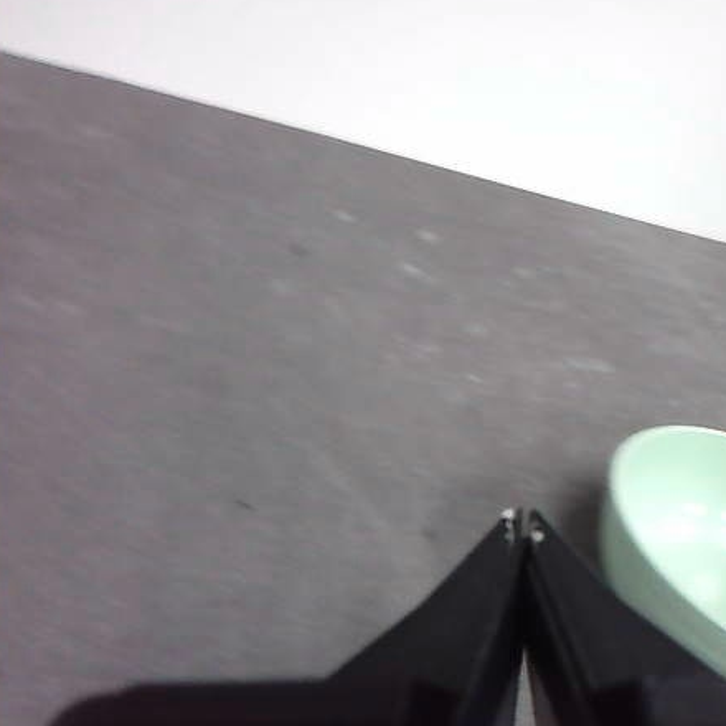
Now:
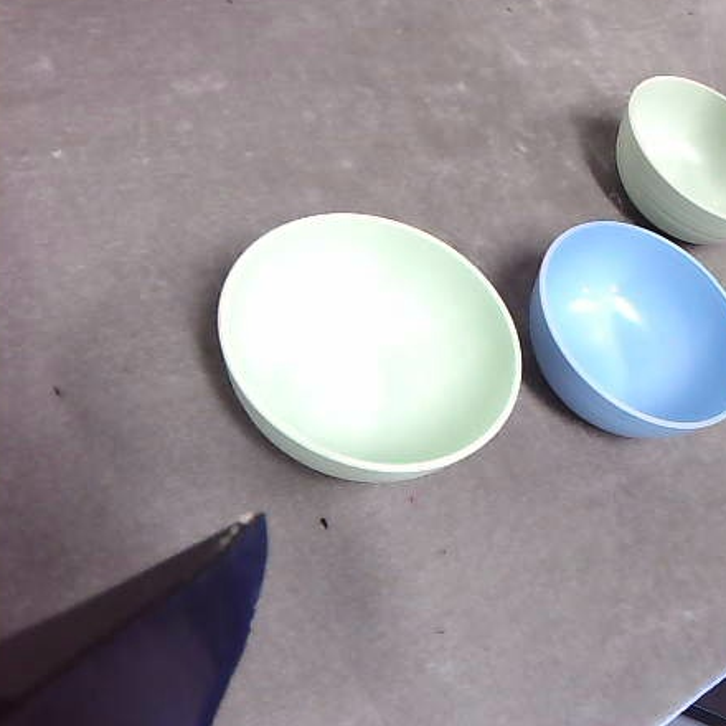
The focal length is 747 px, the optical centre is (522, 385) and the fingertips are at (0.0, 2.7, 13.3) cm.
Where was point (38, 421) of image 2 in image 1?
[409, 552]
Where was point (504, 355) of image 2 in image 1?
out of view
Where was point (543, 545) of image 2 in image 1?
out of view
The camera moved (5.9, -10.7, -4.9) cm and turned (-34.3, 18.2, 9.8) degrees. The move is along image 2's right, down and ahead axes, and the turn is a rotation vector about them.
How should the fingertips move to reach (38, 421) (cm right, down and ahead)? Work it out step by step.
In image 1: (409, 552)
Lens distortion: small
With the camera's turn undone = (409, 552) rotated by (34.3, -18.2, -9.8) degrees = (120, 123)
Disparity in y = 123 - 421 = -298 px
Pixels from centre = 123 - 385 = -262 px
Depth = (focal length * move down - pixels from centre * move ahead) / disparity = (747 * (-10.7) - (-262) * (-4.9)) / (-298) = (-7992.9 - 1283.8) / (-298) = -9276.7 / (-298) = 31.1 cm
Right of the camera ≈ -20.0 cm
Down from the camera ≈ 1.5 cm
Offset = (right, down, depth) - fingertips = (-20.0, 1.5, 31.1) - (0.0, 2.7, 13.3) = (-20.0, -1.2, 17.8) cm
Between the fingers? no
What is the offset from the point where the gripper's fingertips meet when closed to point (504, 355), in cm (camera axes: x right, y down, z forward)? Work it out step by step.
In image 1: out of view, so can't triangulate
Depth ≈ 37.3 cm
Right of the camera = (x - centre x) * depth / focal length = (504 - 522) * 37.3 / 747 = -0.9 cm
Down from the camera = (y - centre y) * depth / focal length = (355 - 385) * 37.3 / 747 = -1.5 cm
Offset = (right, down, depth) - fingertips = (-0.9, -1.5, 37.3) - (0.0, 2.7, 13.3) = (-0.9, -4.2, 24.0) cm
Between the fingers? no
